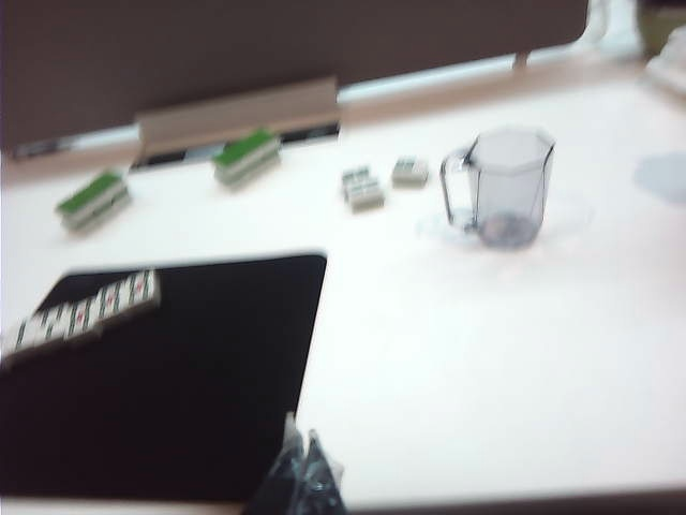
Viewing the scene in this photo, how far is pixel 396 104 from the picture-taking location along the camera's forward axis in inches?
33.04

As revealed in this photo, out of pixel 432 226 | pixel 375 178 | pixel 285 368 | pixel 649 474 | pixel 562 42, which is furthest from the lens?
pixel 562 42

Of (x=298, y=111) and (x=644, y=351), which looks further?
(x=298, y=111)

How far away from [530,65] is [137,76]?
0.68 m

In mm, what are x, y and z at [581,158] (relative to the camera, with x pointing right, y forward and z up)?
(294, 620, 124)

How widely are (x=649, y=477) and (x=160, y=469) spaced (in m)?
0.37

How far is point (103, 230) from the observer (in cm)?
72.3

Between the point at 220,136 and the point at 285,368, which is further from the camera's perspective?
the point at 220,136

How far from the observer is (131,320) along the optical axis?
1.831 ft

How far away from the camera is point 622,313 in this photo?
43.8 centimetres

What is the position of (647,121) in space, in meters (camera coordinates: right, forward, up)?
(0.396, 0.649, 0.178)

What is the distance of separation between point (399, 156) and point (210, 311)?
1.156 feet

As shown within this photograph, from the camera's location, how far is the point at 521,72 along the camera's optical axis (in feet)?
2.72

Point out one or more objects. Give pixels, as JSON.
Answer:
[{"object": "clear cup", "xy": [505, 188]}]

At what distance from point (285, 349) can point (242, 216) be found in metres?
0.26

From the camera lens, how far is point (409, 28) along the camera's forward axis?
793mm

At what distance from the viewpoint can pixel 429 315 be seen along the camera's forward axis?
47.9cm

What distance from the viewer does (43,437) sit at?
1.508ft
